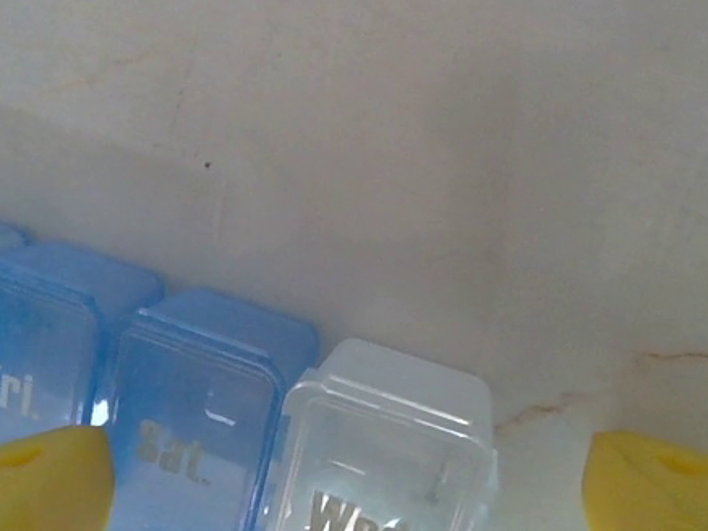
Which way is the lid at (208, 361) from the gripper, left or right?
left
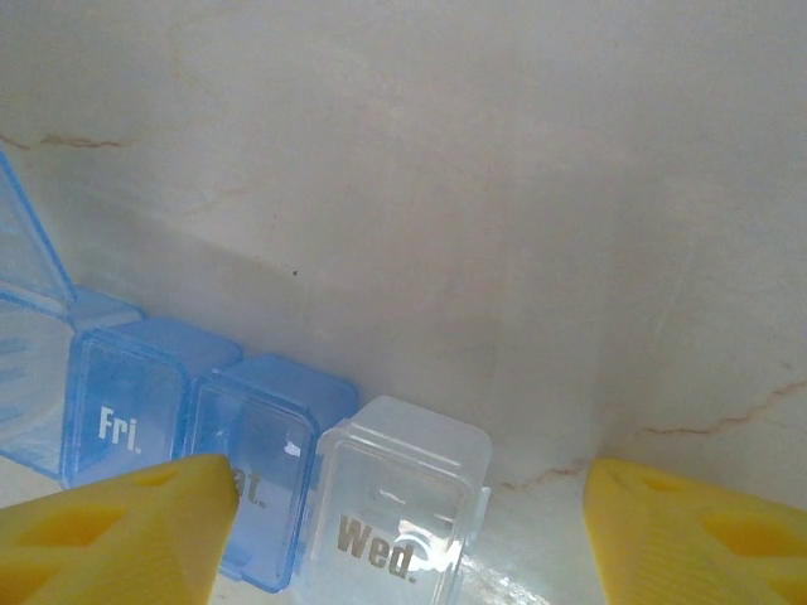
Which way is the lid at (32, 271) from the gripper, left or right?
left
